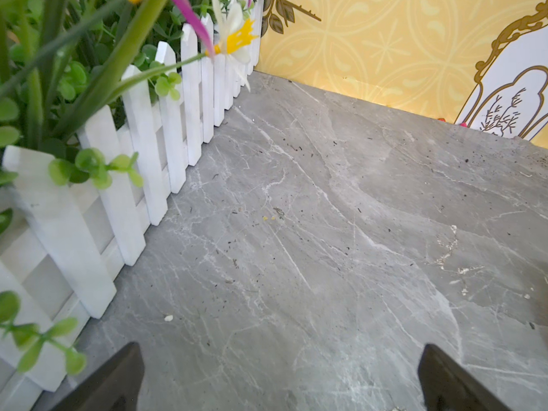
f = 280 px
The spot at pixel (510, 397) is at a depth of 18.8 cm.
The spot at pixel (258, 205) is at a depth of 26.6 cm.
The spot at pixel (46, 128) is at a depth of 10.6 cm.
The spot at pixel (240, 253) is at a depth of 23.0 cm.
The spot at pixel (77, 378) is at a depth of 16.1 cm.
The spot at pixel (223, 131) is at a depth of 33.3 cm.
